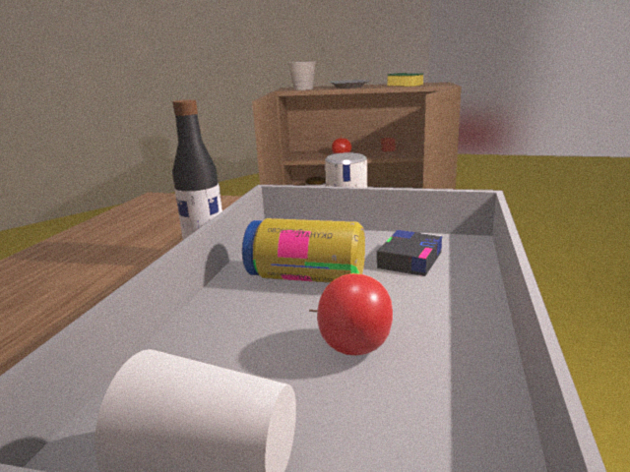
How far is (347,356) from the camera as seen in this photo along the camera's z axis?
47.5 cm

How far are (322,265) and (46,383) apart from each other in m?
0.307

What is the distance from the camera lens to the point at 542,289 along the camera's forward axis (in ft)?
7.075

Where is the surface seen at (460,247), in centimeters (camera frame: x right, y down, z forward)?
(21.9, 1.7, 71.2)

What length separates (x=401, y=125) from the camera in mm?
1751

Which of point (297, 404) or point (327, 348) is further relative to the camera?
point (327, 348)

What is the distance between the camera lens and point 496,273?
0.624 m

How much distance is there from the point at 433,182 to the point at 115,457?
1.246m

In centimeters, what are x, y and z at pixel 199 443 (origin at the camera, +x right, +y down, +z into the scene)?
(-7.1, 12.8, 29.8)

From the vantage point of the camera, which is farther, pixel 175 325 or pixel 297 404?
pixel 175 325

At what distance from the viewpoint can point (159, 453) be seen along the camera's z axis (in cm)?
30.2

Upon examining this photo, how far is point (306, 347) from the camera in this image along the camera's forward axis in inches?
19.42

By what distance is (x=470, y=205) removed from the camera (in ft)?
2.423

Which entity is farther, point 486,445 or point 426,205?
point 426,205

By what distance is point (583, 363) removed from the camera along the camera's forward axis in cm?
164.9

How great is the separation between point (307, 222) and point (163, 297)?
0.634ft

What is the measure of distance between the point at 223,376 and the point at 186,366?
0.029 m
